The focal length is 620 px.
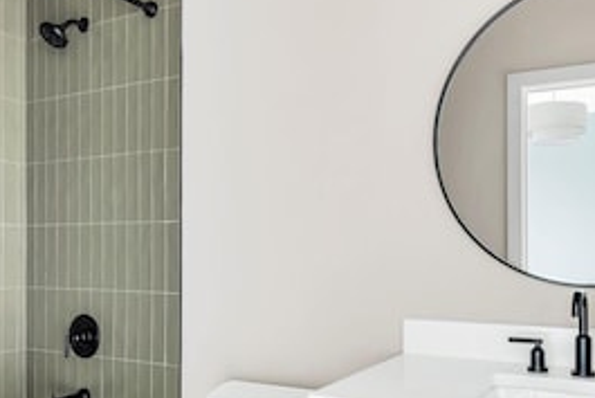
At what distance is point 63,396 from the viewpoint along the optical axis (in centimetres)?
244

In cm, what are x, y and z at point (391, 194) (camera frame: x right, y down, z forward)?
(28, -1, 180)

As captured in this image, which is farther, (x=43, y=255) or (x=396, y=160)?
(x=43, y=255)

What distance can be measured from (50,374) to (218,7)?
1553mm

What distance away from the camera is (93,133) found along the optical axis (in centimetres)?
249

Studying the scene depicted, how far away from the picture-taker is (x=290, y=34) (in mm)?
2021

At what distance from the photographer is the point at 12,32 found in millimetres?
2694

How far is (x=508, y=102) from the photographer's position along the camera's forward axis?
1.65m

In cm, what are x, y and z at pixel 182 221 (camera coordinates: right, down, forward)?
(-39, 9, 220)

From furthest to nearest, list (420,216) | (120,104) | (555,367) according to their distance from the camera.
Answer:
(120,104) > (420,216) > (555,367)

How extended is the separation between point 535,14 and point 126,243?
1.57m

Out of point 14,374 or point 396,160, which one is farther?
point 14,374

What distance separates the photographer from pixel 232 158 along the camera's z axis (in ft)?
6.91

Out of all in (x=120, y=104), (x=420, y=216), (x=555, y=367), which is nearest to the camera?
(x=555, y=367)

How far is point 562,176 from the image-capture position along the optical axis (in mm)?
1569

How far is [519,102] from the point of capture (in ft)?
5.38

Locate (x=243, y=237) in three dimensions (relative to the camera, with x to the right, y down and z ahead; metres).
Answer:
(-0.17, 0.13, 2.06)

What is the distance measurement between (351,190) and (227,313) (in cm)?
60

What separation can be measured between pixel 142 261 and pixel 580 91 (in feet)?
5.09

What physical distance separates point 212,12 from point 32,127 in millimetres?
981

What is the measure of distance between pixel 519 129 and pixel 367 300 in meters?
0.64

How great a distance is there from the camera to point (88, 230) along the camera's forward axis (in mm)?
2467
